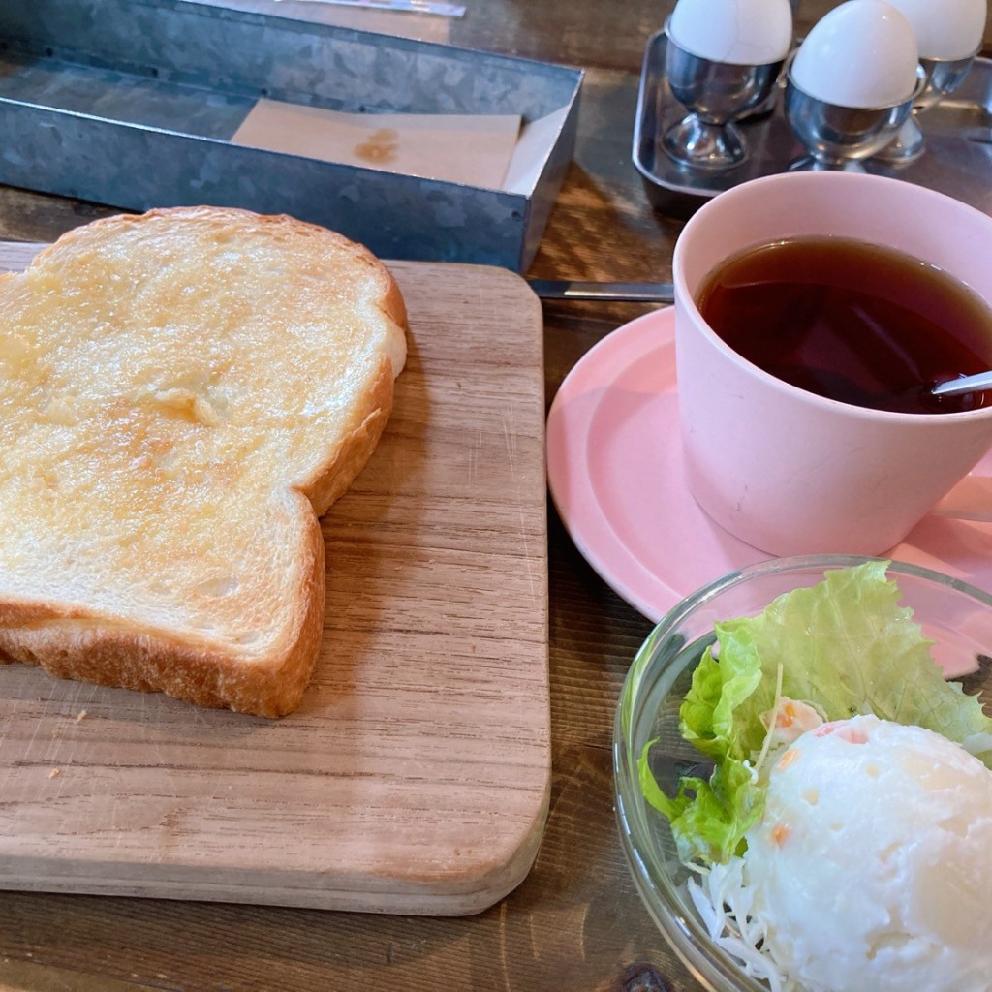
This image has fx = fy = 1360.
Please estimate how far the silver egg cup at column 843, row 128 lies from the stained paper napkin at column 389, row 140. No need to be exact.
It's about 177 millimeters.

How long is the stained paper napkin at column 389, row 140 in actual size? No need to be exact.
I'd put the stained paper napkin at column 389, row 140 at 110 millimeters.

Estimate how far from the lens the silver egg cup at column 843, row 128 is. No need to be exact.
Roughly 514 millimeters.

